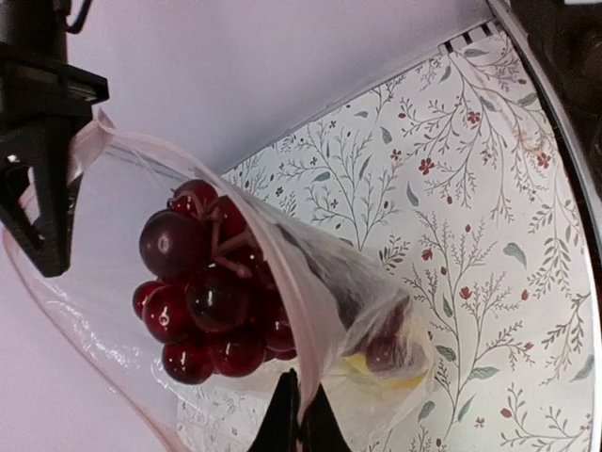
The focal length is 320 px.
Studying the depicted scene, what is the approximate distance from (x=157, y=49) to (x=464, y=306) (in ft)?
1.742

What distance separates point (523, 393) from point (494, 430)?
4.2 centimetres

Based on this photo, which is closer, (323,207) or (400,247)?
(400,247)

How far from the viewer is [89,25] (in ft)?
1.161

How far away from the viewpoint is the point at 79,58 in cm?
40.9

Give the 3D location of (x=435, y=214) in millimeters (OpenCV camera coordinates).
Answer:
(140, -8, 307)

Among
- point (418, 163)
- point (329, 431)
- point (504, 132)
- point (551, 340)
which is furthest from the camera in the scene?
point (418, 163)

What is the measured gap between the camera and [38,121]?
0.095m

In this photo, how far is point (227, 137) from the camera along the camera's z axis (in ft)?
2.087

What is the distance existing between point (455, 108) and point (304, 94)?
27.5 cm

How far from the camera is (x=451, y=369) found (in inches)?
9.87

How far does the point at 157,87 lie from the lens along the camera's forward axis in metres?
0.494

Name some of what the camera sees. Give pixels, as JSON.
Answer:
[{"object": "zip-top bag", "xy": [376, 311]}, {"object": "zipper", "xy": [300, 330]}]

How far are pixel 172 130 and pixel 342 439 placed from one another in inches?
25.82

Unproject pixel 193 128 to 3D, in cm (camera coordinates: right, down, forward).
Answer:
(-21.2, -18.8, 60.6)

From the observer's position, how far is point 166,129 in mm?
606

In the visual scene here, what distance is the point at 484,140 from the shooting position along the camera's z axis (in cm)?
28.2

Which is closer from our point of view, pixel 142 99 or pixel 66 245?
pixel 66 245
